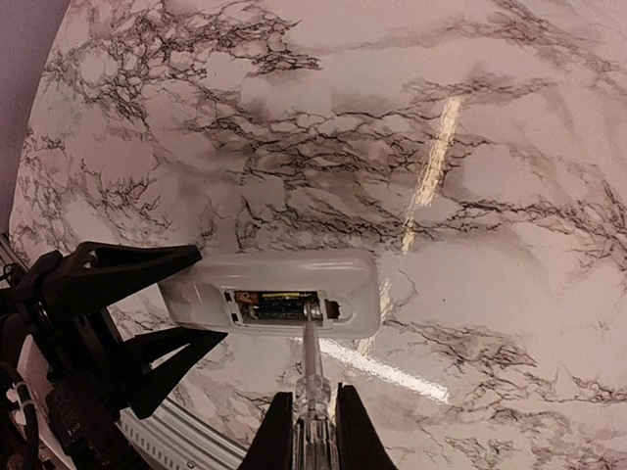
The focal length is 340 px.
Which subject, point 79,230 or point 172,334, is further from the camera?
point 79,230

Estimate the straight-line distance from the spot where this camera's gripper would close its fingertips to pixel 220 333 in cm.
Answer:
11.8

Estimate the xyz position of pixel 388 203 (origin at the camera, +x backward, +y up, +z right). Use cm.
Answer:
(-25.4, 2.3, 6.4)

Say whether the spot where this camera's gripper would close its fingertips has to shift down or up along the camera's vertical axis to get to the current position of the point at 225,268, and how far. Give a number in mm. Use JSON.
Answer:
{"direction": "up", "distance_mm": 32}

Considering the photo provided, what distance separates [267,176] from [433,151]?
13.9 cm

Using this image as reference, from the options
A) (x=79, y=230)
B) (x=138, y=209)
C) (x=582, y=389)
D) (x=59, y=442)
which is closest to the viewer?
(x=59, y=442)

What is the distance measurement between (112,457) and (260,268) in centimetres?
11.0

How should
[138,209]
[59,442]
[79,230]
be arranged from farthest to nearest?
[79,230]
[138,209]
[59,442]

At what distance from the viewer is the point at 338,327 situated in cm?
16.5

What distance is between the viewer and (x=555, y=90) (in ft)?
0.66

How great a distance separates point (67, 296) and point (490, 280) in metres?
0.27

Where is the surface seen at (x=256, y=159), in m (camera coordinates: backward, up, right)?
(-0.291, 0.065, -0.044)

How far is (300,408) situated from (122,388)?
13.5 cm

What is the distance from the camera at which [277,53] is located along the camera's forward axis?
0.921 feet

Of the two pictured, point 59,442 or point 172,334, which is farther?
point 172,334

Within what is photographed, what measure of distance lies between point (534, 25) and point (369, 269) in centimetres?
25.6

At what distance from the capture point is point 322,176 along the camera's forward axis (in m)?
0.27

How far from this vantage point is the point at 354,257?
0.15 metres

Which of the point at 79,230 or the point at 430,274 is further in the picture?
the point at 79,230

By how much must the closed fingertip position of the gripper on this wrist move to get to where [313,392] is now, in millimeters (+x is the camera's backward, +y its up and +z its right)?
(-5, 1, 0)

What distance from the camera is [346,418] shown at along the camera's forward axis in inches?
2.89

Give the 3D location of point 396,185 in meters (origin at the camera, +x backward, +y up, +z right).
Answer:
(-0.252, 0.036, 0.069)

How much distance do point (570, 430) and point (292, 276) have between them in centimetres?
29.2

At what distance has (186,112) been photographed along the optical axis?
1.041 ft

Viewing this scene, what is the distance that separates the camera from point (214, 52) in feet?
1.00

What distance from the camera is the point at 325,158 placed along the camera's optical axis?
0.27 metres

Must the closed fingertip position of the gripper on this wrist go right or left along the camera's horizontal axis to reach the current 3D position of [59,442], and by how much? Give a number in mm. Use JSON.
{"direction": "left", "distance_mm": 89}
